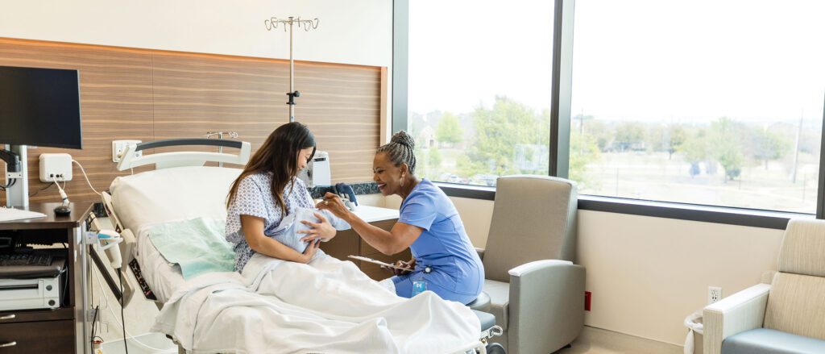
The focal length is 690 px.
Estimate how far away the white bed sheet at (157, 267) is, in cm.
255.9
